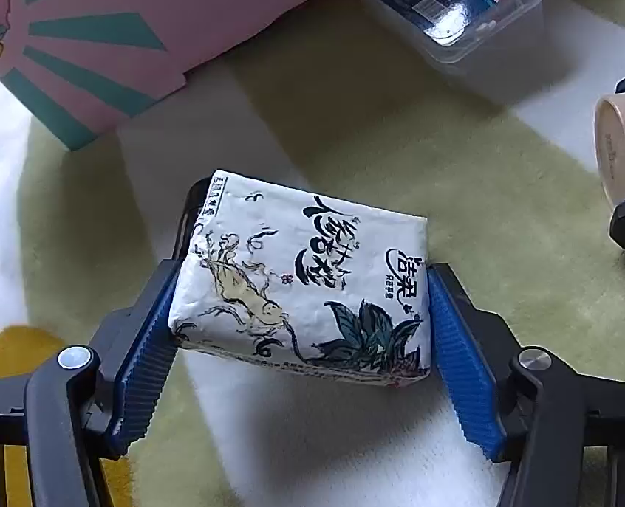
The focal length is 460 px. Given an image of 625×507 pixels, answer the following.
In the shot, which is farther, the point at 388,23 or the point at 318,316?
the point at 388,23

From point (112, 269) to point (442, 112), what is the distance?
14.6 centimetres

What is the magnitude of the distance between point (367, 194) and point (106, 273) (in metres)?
0.11

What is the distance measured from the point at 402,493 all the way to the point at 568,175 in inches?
4.07

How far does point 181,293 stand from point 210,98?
0.13 metres

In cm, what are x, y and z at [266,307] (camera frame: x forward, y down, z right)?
(10.3, 1.2, -1.0)

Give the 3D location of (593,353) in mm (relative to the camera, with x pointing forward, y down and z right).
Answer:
(97, 29, 69)

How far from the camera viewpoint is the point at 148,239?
0.18m

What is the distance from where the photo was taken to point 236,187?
0.383 feet

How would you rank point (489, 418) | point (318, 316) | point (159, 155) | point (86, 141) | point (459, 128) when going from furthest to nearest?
point (86, 141) → point (159, 155) → point (459, 128) → point (318, 316) → point (489, 418)

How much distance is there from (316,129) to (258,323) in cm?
9.9

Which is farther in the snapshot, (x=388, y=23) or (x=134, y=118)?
(x=134, y=118)

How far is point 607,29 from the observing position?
13.6cm

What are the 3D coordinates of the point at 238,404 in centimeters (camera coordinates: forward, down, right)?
(13.3, 4.7, -2.2)

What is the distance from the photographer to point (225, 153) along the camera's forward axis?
0.19m

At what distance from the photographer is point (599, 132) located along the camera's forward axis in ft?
0.36

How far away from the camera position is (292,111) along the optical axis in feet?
0.60

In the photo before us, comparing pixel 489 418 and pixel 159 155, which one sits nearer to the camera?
pixel 489 418

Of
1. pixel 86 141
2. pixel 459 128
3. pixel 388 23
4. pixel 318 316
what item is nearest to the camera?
pixel 318 316

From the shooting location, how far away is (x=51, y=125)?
21.0cm

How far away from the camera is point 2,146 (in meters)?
0.26

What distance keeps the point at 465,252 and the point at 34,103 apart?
8.43 inches

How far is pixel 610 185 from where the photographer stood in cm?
10.9
